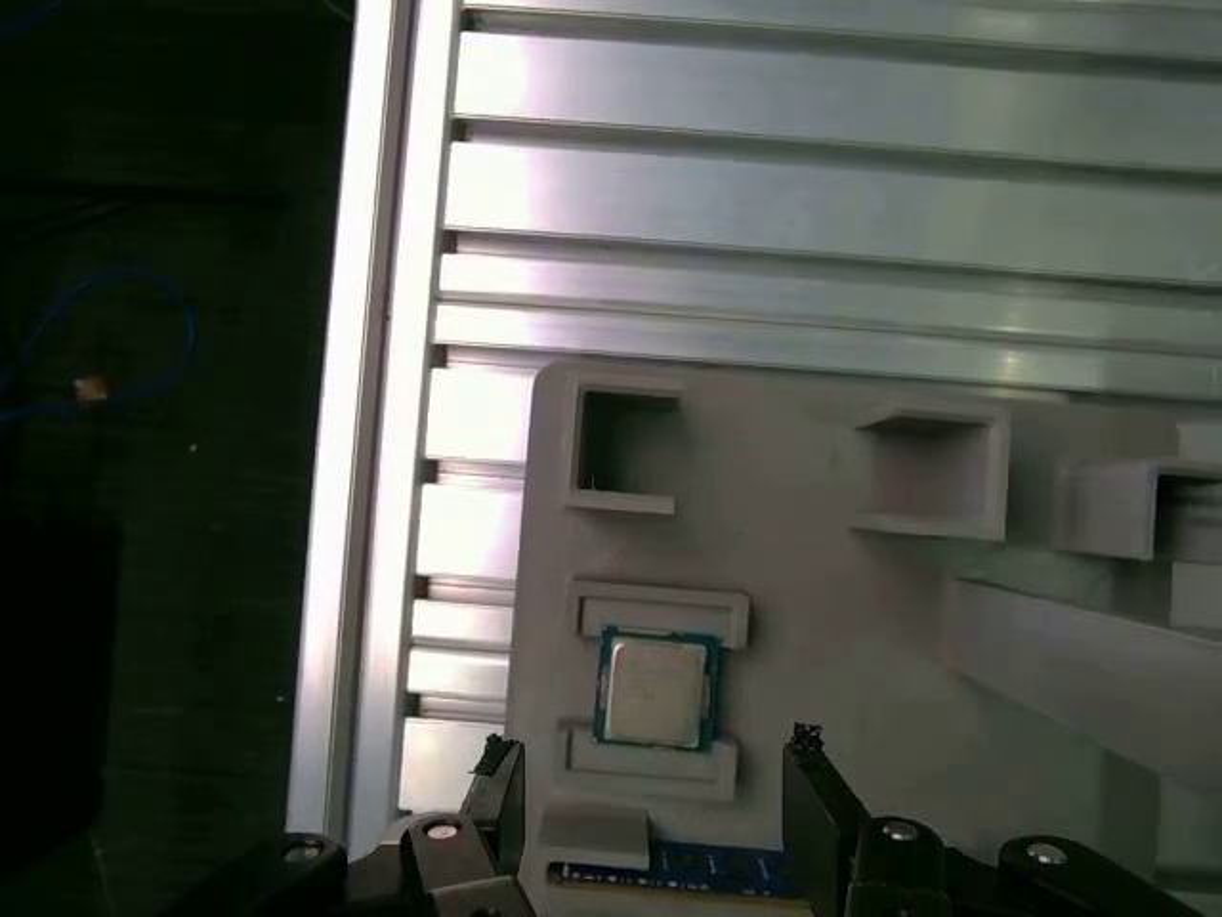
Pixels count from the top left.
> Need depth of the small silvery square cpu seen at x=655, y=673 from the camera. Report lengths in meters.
0.24 meters.
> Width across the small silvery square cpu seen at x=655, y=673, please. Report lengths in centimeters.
4 centimeters.
